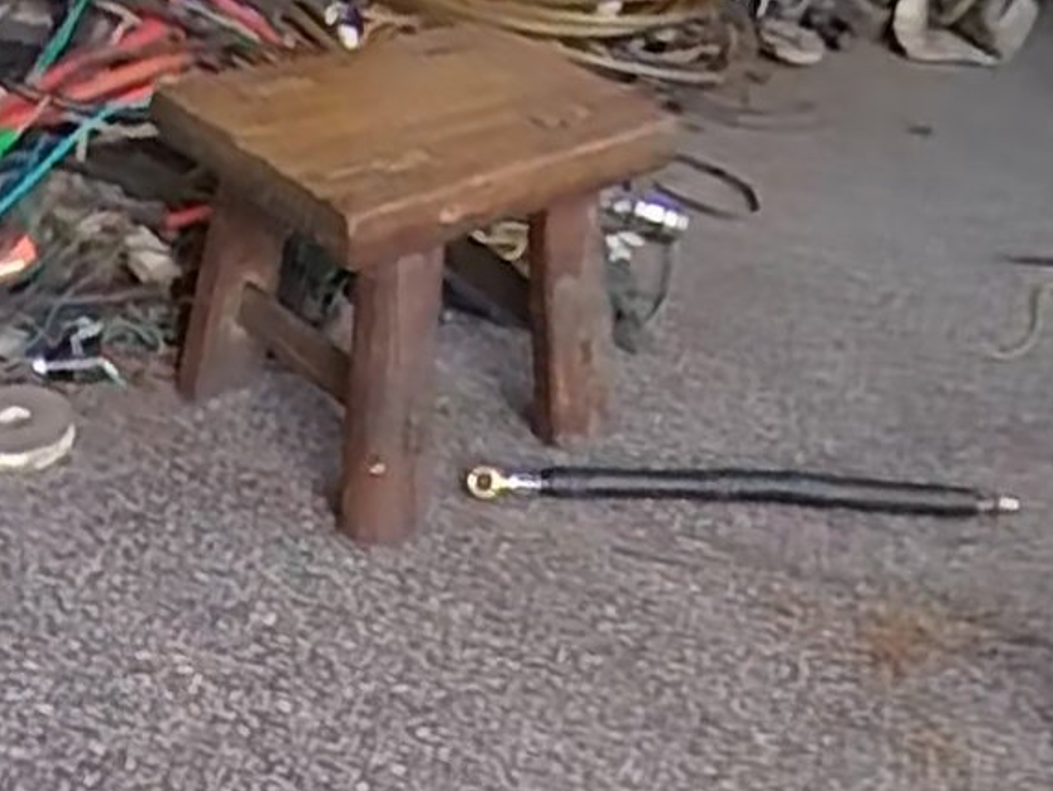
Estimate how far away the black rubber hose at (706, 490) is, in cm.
78.3
